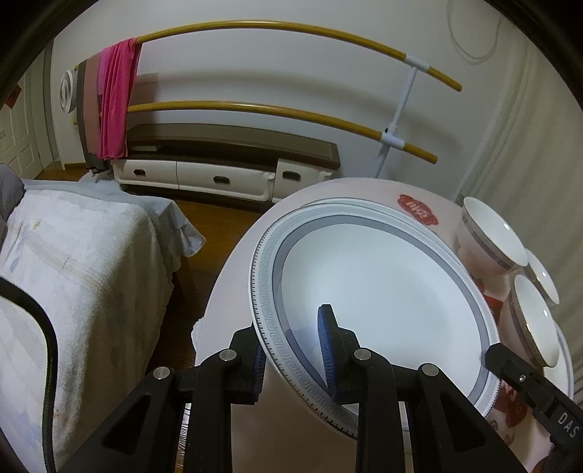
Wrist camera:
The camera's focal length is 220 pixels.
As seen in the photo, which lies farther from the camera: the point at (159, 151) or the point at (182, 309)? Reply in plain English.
That's the point at (159, 151).

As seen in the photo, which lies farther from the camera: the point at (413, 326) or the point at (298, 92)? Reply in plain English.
That's the point at (298, 92).

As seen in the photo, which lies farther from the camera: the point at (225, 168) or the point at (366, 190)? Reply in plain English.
That's the point at (225, 168).

